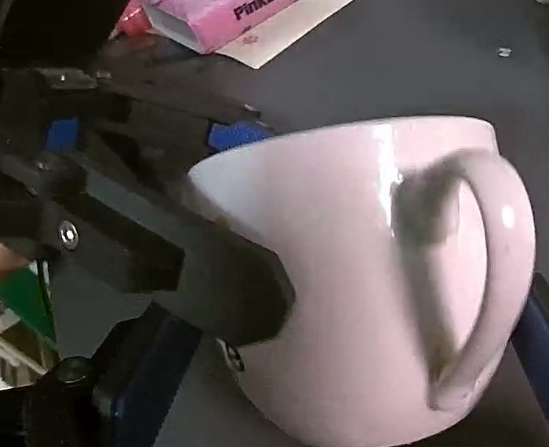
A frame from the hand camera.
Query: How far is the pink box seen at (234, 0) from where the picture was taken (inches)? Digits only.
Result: 11.2
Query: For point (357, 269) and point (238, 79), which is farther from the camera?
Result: point (238, 79)
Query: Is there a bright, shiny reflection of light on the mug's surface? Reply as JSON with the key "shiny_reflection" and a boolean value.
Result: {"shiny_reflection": true}
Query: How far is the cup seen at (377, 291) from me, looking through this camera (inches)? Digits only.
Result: 3.4
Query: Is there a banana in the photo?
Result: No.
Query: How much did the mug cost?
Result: Can't tell from the photo.
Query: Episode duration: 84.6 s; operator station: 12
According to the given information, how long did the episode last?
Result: 84.6 s
